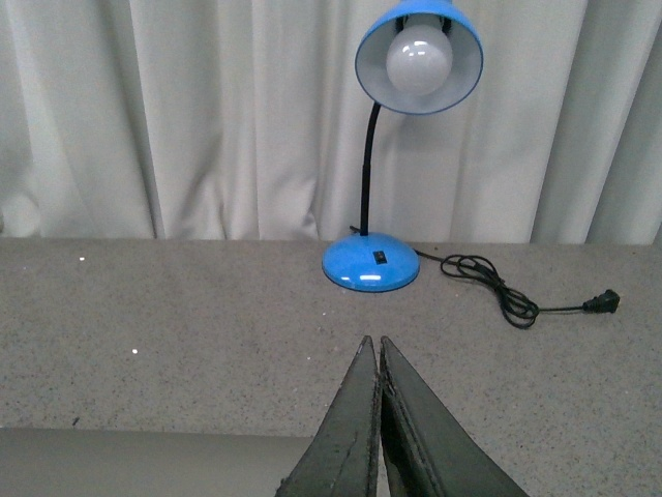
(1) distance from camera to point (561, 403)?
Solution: 385 millimeters
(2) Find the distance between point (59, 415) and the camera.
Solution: 381 millimeters
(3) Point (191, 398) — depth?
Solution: 395 millimeters
